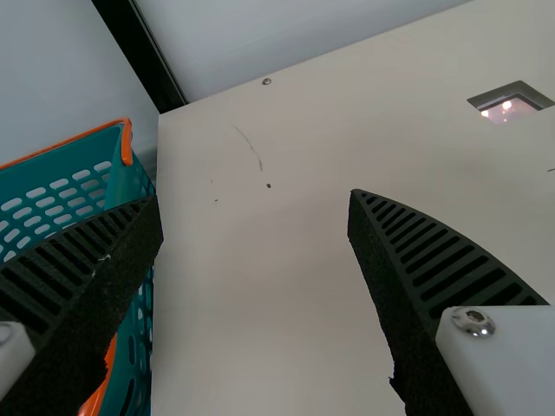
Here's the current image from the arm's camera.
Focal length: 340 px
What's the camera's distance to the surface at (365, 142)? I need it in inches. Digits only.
14.1
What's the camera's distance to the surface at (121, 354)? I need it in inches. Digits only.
8.8
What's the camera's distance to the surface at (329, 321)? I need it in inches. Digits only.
9.9
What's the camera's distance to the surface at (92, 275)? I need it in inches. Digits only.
3.4
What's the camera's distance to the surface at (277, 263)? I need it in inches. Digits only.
11.5
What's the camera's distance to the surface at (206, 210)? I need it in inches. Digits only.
14.0
